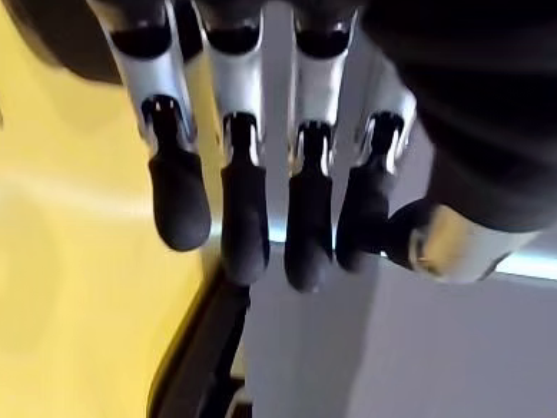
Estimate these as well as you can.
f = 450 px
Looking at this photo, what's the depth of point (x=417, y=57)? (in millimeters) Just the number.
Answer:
65
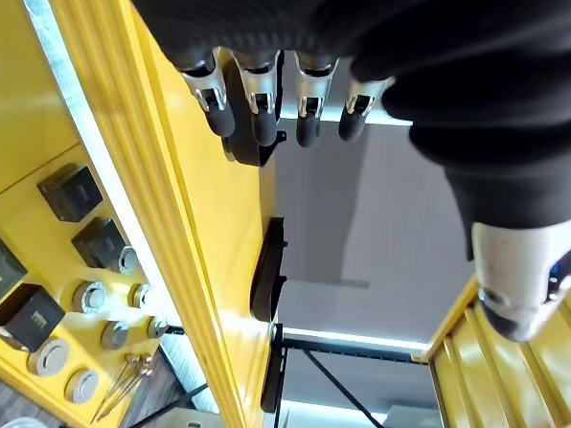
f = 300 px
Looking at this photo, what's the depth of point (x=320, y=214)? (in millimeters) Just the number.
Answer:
1101
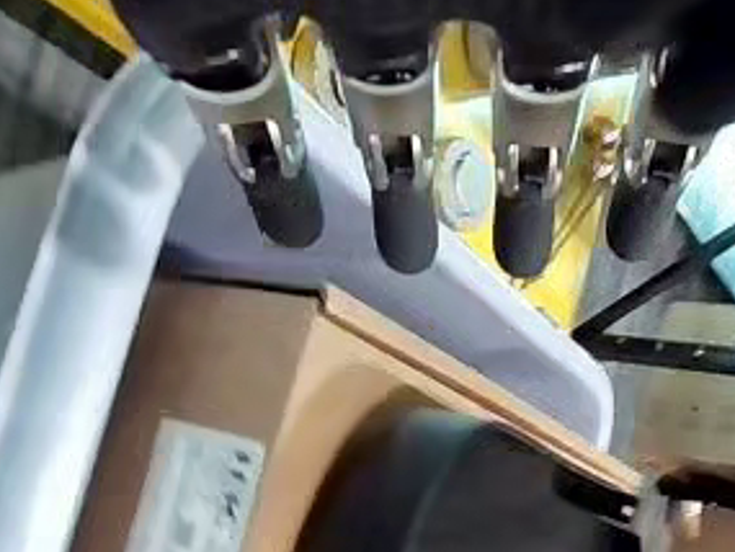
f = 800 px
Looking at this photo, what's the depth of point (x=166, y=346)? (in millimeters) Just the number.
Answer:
315
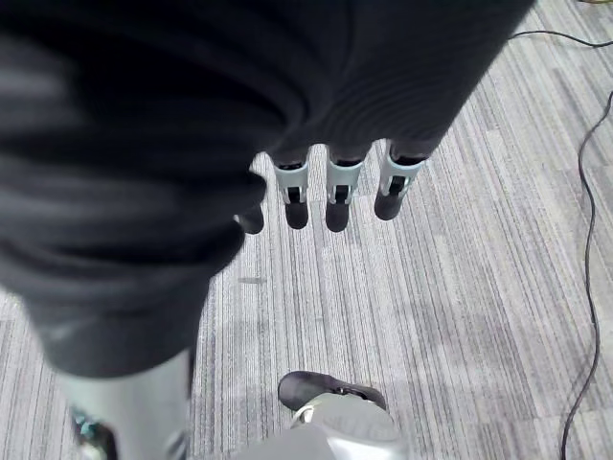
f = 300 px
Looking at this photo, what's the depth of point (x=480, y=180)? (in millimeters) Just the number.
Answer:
672
